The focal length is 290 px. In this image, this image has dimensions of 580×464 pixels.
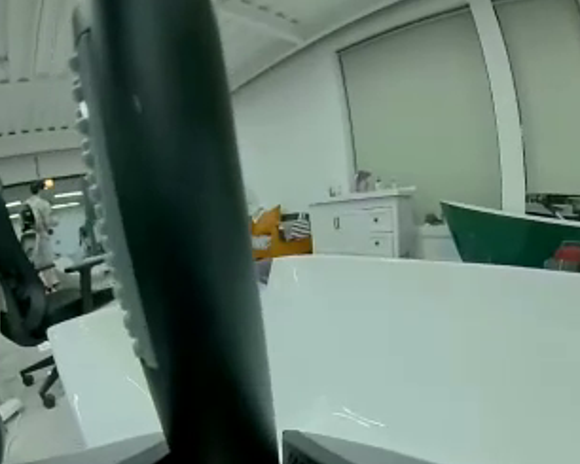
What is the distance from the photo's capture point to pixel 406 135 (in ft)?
9.94

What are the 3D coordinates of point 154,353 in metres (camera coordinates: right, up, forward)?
(-0.035, -0.031, 0.064)

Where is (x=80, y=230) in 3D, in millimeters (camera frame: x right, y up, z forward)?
(-3834, 183, 4492)

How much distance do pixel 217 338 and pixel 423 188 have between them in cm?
329.4

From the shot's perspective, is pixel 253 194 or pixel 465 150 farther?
pixel 253 194

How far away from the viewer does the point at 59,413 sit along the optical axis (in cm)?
83.0

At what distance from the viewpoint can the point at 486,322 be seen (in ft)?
1.75

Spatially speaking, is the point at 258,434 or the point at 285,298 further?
the point at 285,298

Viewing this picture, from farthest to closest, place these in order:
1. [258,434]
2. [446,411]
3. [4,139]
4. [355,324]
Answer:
[4,139], [355,324], [446,411], [258,434]

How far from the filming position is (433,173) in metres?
2.91

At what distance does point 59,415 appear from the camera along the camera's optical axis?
81.8 cm

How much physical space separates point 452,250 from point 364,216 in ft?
3.06

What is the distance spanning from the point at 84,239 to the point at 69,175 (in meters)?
1.25

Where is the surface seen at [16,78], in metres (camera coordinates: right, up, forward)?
(-3.096, 2.051, 2.398)

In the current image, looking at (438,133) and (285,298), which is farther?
(438,133)

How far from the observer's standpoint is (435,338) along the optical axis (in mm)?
593

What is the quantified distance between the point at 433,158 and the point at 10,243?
3.39 metres

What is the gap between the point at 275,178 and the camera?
165.22 inches

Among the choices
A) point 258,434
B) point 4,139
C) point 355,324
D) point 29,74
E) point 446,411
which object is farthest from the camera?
point 4,139

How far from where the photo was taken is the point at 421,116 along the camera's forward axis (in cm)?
289.7

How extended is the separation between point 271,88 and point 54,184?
160.47 inches

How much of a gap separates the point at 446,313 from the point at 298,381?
429mm

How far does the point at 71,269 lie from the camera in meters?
1.04
